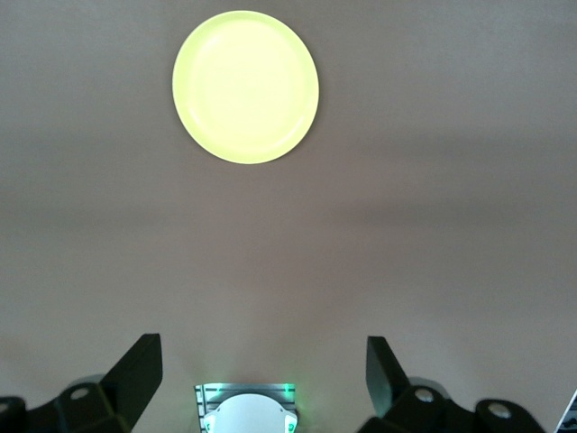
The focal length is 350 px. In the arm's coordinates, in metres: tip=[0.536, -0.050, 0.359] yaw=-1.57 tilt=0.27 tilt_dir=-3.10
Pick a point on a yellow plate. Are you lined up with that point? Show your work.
Yellow plate: at (245, 80)
Where the gripper would land: (276, 163)
Error right in the image: about -0.037 m
Error up in the image: about 0.111 m
Image right, in the arm's axes = (cos(yaw), sin(yaw)) = (cos(-1.57), sin(-1.57)) = (0.001, -1.000)
Image up, in the arm's axes = (-sin(yaw), cos(yaw)) = (1.000, 0.001)
Move = error right * image right + error up * image up = -0.037 * (0.001, -1.000) + 0.111 * (1.000, 0.001) = (0.111, 0.037) m
Goal = tip + move = (0.536, -0.050) + (0.111, 0.037) = (0.647, -0.013) m
Length of the move = sqrt(0.111^2 + 0.037^2) = 0.117 m
Lined up (within 0.02 m)? 0.117 >= 0.02, so no
